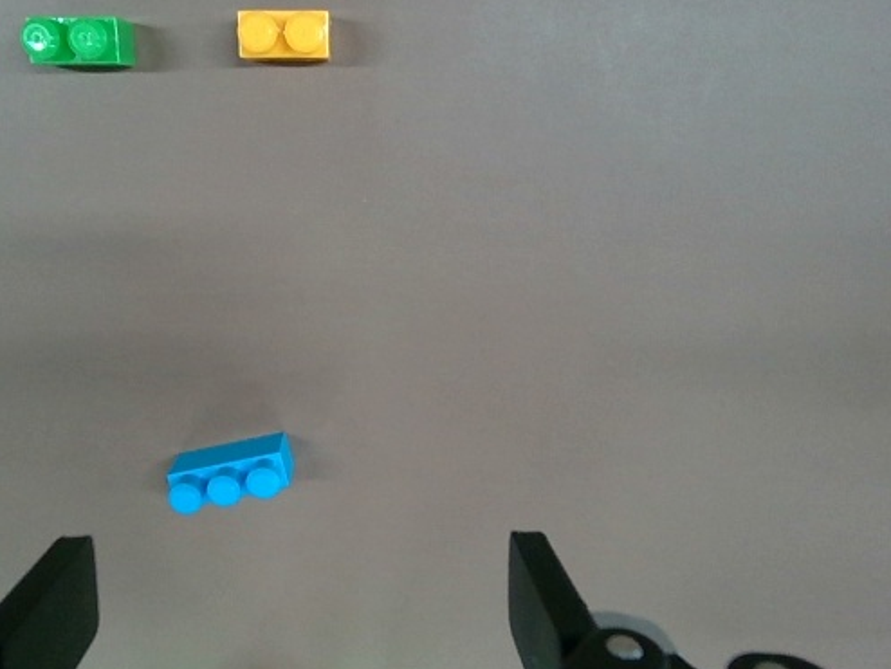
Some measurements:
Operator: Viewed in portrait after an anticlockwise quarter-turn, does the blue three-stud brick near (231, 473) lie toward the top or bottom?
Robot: bottom
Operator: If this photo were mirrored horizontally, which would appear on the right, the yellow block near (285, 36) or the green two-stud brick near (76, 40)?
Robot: the green two-stud brick
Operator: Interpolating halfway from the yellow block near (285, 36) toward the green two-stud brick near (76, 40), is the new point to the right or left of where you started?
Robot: left
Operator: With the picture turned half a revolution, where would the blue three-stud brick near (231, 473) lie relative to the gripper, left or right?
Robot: right
